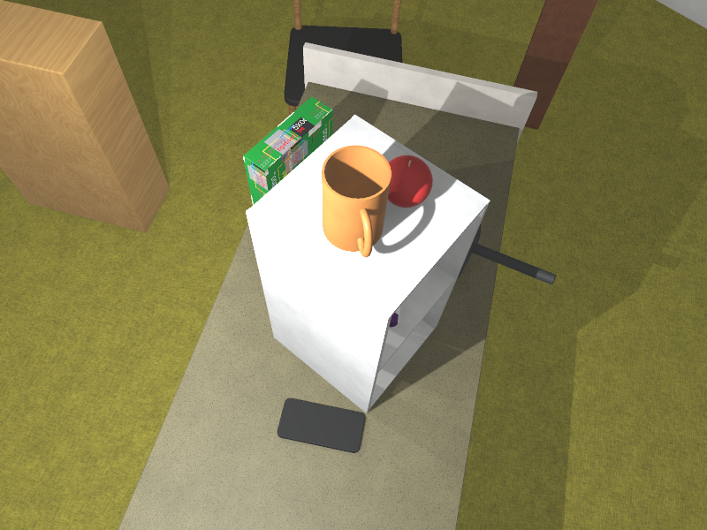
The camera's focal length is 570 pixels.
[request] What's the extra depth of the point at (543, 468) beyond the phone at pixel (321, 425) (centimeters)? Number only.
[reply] 82.7
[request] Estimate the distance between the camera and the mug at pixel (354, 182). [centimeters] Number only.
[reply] 74.5
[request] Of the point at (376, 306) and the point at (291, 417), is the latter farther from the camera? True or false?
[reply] true
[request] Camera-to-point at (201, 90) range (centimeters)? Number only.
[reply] 268.7
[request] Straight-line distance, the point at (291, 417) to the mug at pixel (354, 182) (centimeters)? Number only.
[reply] 53.9
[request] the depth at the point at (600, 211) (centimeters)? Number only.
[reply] 243.4
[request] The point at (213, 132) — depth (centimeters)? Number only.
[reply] 256.3
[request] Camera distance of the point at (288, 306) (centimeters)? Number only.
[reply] 94.7
